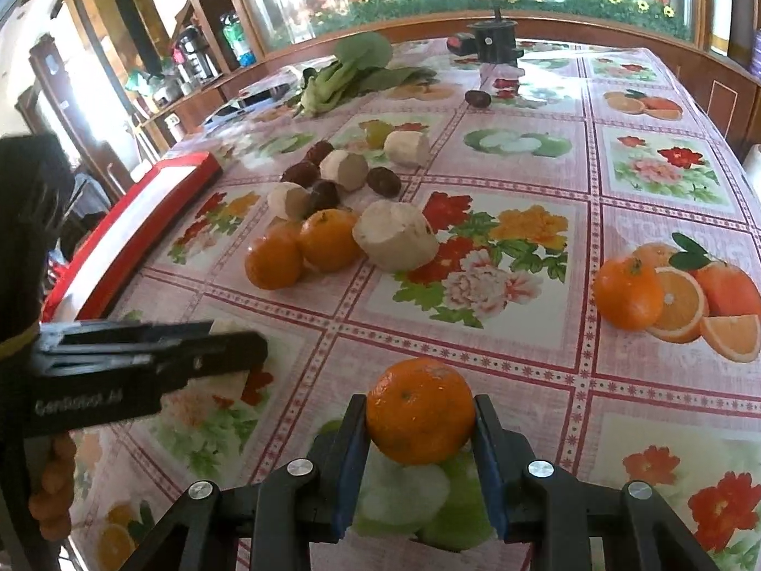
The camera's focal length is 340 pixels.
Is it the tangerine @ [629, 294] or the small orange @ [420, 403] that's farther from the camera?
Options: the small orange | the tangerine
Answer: the tangerine
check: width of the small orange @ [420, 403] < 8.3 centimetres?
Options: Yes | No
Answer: Yes
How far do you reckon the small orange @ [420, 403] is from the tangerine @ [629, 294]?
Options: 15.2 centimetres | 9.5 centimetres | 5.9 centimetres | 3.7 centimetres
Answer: 9.5 centimetres
